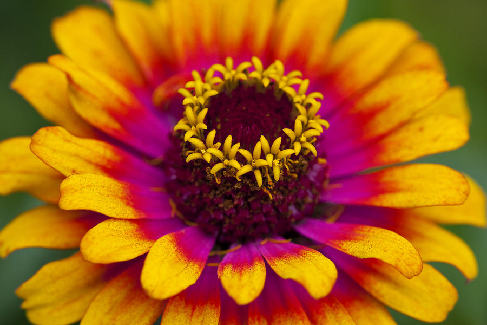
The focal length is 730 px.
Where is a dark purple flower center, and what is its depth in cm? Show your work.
Position in the image: (249, 115)
Edges: (206, 115), (295, 115)
Apparent size = 295 - 206 = 89 px
Real size ~ 1.2 cm
Distance from the camera = focal length * real size / apparent size = 730 * 1.2 / 89 = 9.8 cm
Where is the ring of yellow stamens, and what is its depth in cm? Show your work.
Position in the image: (229, 152)
Edges: (179, 119), (328, 124)
Apparent size = sqrt((328 - 179)**2 + (124 - 119)**2) = 149 px
Real size ~ 1.9 cm
Distance from the camera = focal length * real size / apparent size = 730 * 1.9 / 149 = 9.3 cm
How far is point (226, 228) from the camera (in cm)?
9.5
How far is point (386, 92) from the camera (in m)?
0.102
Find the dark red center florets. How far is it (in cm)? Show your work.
Position in the image: (244, 196)
Edges: (231, 241), (258, 93)
Apparent size = sqrt((258 - 231)**2 + (241 - 93)**2) = 150 px
Real size ~ 2.0 cm
Distance from the camera = focal length * real size / apparent size = 730 * 2.0 / 150 = 9.7 cm
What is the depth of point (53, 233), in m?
0.093
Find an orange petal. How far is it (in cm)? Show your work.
Position in the image: (401, 187)
Edges: (323, 193), (467, 184)
Apparent size = sqrt((467 - 323)**2 + (193 - 184)**2) = 144 px
Real size ~ 1.9 cm
Distance from the camera = focal length * real size / apparent size = 730 * 1.9 / 144 = 9.6 cm
